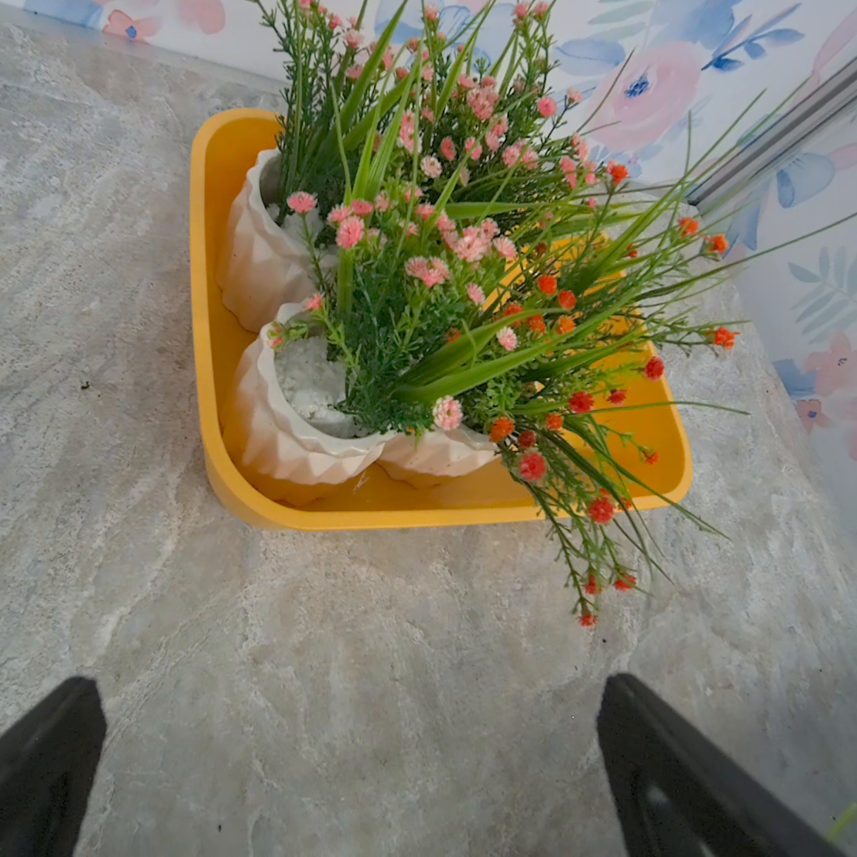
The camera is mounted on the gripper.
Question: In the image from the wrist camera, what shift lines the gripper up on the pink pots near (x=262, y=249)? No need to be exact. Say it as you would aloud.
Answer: left by five centimetres, then up by three centimetres

